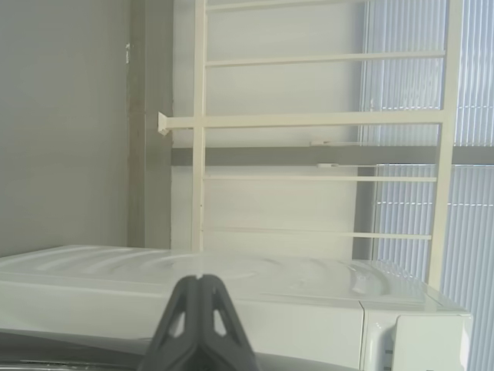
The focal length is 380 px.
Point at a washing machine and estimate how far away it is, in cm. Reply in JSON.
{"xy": [345, 313], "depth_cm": 42.6}
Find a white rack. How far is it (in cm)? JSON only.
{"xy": [441, 117], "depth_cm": 95.1}
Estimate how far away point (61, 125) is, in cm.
87.5
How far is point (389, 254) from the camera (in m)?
1.13
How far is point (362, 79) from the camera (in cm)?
104.0
